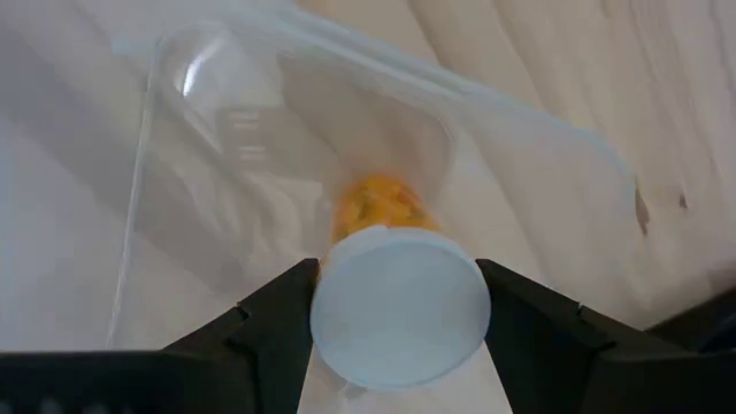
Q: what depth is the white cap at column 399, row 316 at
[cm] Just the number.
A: 9.2
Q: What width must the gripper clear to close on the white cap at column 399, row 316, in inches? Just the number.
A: 1.7
